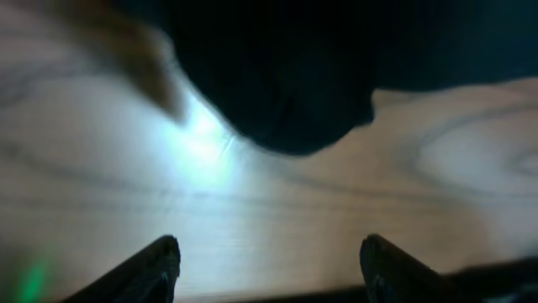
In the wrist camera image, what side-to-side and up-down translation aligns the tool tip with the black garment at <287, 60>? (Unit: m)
Needs 0.01 m to the right and 0.06 m up to point at the black garment at <287, 60>.

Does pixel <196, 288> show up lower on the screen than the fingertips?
Yes.

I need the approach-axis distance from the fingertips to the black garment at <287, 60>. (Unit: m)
Roughly 0.05 m.

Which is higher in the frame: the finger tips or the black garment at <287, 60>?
The black garment at <287, 60> is higher in the frame.

